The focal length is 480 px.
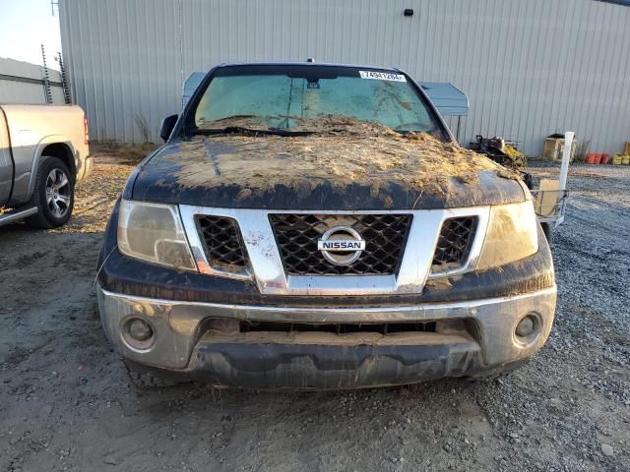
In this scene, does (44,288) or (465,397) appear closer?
(465,397)

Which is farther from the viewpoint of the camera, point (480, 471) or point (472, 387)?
point (472, 387)

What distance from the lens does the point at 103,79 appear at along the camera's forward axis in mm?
14758

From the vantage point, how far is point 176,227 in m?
1.92

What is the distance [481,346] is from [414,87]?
7.83 ft

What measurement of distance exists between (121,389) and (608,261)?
15.3 feet

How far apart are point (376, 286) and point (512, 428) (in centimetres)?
106

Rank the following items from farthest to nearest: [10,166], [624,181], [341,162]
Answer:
[624,181]
[10,166]
[341,162]

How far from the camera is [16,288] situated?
3.85m

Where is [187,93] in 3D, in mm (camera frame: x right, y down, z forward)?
(-2392, -2669, 9094)

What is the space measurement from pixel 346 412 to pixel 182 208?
126cm

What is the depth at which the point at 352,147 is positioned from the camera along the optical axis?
2688 millimetres

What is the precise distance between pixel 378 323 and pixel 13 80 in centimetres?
1190

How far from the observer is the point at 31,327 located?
3186 millimetres

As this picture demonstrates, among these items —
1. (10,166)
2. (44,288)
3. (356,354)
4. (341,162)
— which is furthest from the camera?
(10,166)

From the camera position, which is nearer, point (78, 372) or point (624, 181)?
point (78, 372)

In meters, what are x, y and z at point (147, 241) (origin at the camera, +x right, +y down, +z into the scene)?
(-0.68, 0.02, 1.96)

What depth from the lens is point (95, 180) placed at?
920 cm

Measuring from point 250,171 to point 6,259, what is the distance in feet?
11.8

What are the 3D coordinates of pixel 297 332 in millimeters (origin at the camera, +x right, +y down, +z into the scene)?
(-68, 385, 1922)

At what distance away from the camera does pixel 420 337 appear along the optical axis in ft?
6.34

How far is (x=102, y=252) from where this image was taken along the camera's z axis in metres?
2.07

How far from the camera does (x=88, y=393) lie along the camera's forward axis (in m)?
2.47
